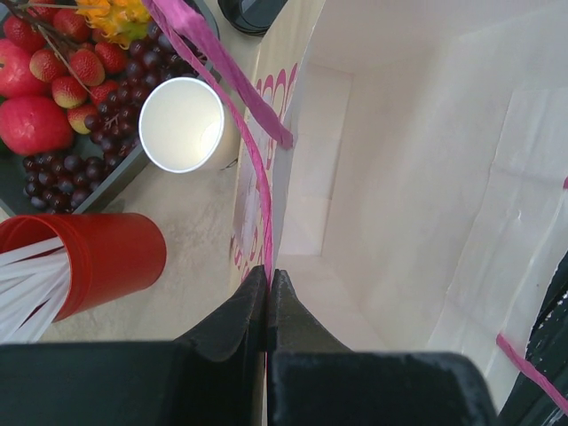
Relative to the camera, the cream paper bag seen at (426,177) sits at a depth of 22.9 cm.
Point (22,106) lies at roughly 40.8 cm from the camera.
The lidless white cup seen at (184,125) has a depth from the camera of 33.5 cm.
Between point (212,302) and point (51,394), the more distant from the lens is point (212,302).
Point (224,291) appears at a camera distance of 43.8 cm.
